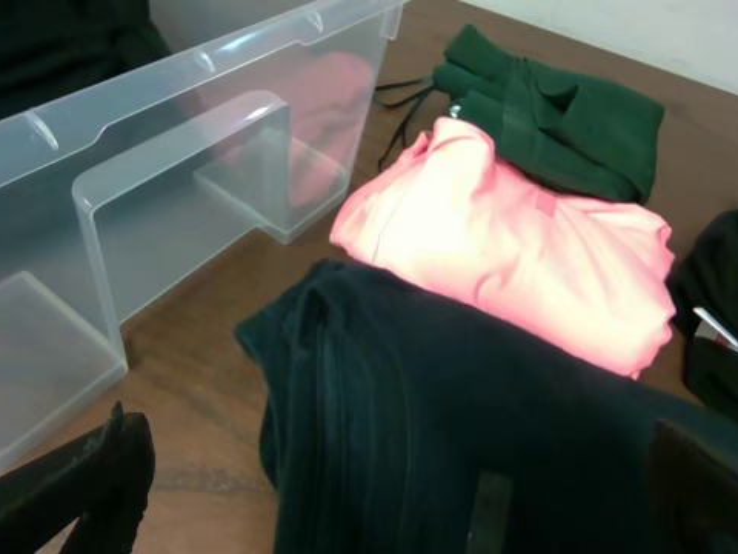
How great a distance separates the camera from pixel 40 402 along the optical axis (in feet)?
0.66

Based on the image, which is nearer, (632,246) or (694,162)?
(632,246)

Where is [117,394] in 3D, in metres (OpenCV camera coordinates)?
(-0.106, 0.050, 0.217)

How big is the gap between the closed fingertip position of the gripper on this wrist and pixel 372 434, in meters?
0.08

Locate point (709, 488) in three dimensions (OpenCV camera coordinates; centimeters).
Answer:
(5.3, 3.3, 7.4)

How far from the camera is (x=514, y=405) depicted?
7.08 inches

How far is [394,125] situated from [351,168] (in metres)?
0.09

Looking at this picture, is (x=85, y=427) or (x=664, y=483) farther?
(x=85, y=427)

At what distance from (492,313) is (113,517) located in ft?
0.60

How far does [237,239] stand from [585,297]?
0.597ft

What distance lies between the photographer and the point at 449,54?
32.9 centimetres

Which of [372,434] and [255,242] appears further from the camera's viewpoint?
[255,242]

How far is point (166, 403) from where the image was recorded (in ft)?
0.71

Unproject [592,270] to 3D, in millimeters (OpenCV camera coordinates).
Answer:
(112, -3, 243)

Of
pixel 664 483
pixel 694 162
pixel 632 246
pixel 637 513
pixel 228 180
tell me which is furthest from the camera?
pixel 694 162

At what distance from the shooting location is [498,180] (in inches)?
10.81

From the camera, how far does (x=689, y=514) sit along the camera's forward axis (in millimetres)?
80

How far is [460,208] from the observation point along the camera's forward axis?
0.25m

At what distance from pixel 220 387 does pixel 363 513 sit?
0.09 meters

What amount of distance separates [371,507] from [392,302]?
3.22 inches

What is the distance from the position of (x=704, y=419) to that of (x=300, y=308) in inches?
6.72

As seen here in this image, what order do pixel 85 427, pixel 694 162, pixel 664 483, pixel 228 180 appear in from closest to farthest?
pixel 664 483 → pixel 85 427 → pixel 228 180 → pixel 694 162

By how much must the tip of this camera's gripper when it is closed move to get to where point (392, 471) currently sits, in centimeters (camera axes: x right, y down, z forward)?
(0.3, 3.1, 7.2)

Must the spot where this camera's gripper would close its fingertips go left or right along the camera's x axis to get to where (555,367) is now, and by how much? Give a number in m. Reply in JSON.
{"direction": "right", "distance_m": 0.072}

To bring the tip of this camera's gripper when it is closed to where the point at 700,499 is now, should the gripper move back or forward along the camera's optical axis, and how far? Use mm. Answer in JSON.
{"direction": "back", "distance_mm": 18}

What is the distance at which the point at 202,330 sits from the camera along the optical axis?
0.794 ft

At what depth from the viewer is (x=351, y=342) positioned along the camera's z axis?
7.76 inches
